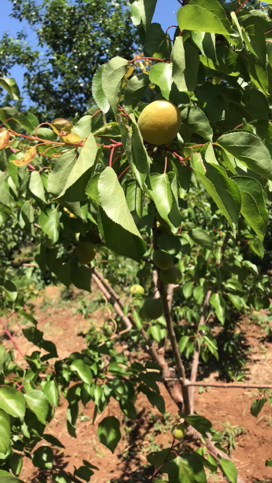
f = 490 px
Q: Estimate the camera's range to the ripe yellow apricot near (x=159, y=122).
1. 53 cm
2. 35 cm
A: 1
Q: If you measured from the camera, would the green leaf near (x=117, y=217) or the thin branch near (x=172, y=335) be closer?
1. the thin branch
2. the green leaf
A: 2
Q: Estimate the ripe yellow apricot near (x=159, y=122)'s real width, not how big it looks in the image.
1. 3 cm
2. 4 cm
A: 2
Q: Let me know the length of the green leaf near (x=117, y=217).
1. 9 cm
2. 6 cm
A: 1
